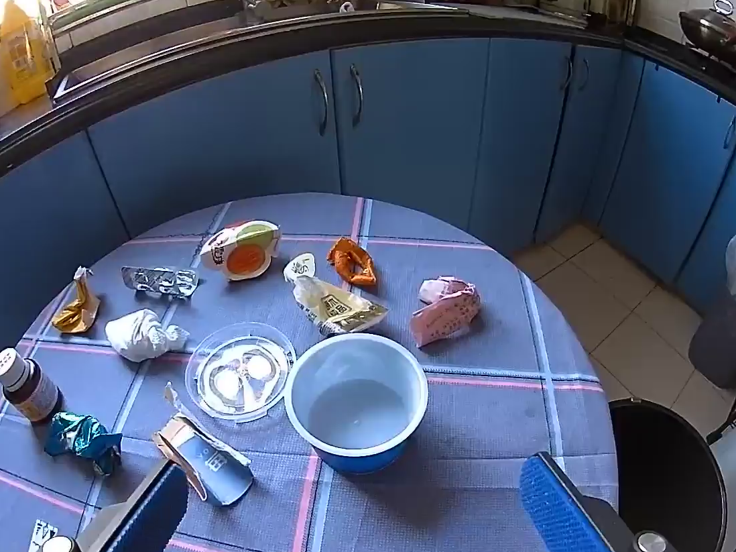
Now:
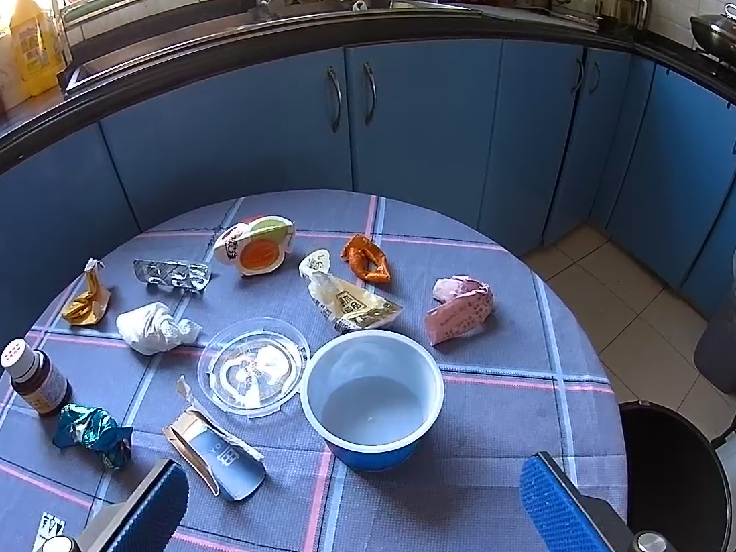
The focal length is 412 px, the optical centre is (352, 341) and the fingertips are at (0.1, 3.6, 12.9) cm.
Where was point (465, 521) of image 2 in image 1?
[453, 523]
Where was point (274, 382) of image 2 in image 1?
[261, 387]
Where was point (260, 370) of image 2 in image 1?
[247, 375]
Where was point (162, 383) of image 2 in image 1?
[150, 390]
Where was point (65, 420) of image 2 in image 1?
[56, 428]
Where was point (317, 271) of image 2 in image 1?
[302, 275]
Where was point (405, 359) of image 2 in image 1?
[389, 362]
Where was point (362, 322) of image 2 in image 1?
[347, 326]
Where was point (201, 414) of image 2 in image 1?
[188, 420]
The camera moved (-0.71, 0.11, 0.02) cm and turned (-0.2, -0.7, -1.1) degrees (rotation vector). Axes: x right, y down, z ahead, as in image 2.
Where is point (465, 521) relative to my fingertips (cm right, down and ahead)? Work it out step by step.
Same point in image 1: (453, 523)
Lens distortion: too large to triangulate
Depth by eye ≈ 23.3 cm
Right of the camera ≈ 7.1 cm
Down from the camera ≈ 11.2 cm
From the fingertips = (right, down, depth) − fingertips = (7.1, 11.2, 23.3) − (0.1, 3.6, 12.9) = (7.0, 7.6, 10.4) cm
If I closed now, would that point be between the fingertips? no
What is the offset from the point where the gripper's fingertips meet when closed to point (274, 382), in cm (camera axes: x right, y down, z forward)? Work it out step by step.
Same point in image 1: (261, 387)
Lens distortion: small
With the camera's turn undone = (261, 387) rotated by (0.2, 0.7, 1.1) degrees = (265, 384)
Parallax in x = 265 − 274 = -9 px, too small to triangulate
Depth by eye ≈ 30.5 cm
Right of the camera = (x − centre x) × depth ÷ focal length = (274 − 352) × 30.5 ÷ 412 = -5.8 cm
Down from the camera = (y − centre y) × depth ÷ focal length = (382 − 341) × 30.5 ÷ 412 = 3.0 cm
From the fingertips = (right, down, depth) − fingertips = (-5.8, 3.0, 30.5) − (0.1, 3.6, 12.9) = (-5.9, -0.6, 17.6) cm
If I closed now, would that point be between the fingertips? no
